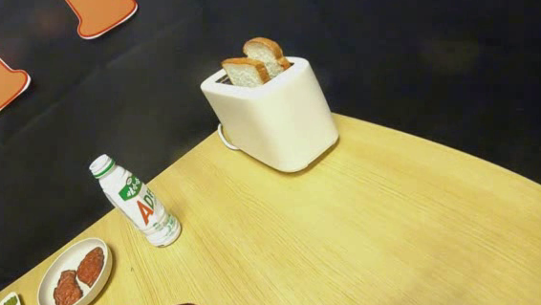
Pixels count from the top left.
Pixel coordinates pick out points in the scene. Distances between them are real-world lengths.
how far away is the spot at column 254, row 102 from the spot at column 234, row 84 -> About 9.6cm
Please tell me the depth of the spot at column 197, row 118 as seen from the camera. -> About 72.4cm
Please report the distance between the lens and the spot at column 234, row 84. -> About 47.9cm
How far off is the spot at column 40, row 267 from whoever took this picture? -> About 54.3cm
Distance of the spot at column 121, row 17 from the lens? -> About 56.4cm
